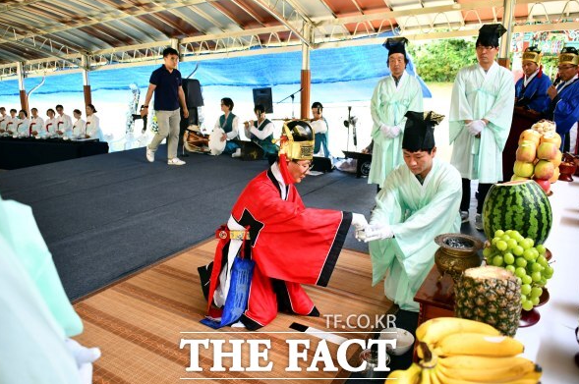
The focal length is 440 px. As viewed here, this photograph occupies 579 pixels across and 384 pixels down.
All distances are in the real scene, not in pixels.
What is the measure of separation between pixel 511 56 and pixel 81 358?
7326 millimetres

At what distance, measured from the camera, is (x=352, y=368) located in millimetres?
2052

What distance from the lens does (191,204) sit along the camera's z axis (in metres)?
5.08

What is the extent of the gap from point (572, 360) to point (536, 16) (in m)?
7.00

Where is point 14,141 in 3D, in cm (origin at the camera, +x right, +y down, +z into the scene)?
(-637, -116, 1011)

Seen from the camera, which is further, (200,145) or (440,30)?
(200,145)

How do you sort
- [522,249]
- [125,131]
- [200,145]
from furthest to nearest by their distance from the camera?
[125,131] → [200,145] → [522,249]

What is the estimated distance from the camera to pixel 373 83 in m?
7.91

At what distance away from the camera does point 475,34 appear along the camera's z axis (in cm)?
698

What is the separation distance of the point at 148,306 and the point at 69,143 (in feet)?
25.5

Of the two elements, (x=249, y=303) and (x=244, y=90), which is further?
(x=244, y=90)

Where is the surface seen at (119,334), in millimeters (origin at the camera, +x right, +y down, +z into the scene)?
(-924, 774, 2372)

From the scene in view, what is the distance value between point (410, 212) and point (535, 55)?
3279 millimetres

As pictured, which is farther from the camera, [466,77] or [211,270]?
[466,77]

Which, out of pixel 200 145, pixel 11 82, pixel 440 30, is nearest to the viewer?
pixel 440 30

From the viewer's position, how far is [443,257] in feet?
4.82

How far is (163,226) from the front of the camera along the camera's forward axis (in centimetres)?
429

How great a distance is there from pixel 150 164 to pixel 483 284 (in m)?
7.06

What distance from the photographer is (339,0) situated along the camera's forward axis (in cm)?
780

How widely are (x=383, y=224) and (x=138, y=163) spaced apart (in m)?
6.20

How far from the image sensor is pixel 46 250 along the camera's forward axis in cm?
69

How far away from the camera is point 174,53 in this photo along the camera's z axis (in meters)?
6.57

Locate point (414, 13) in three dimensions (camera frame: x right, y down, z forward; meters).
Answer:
(2.04, -2.93, 7.17)
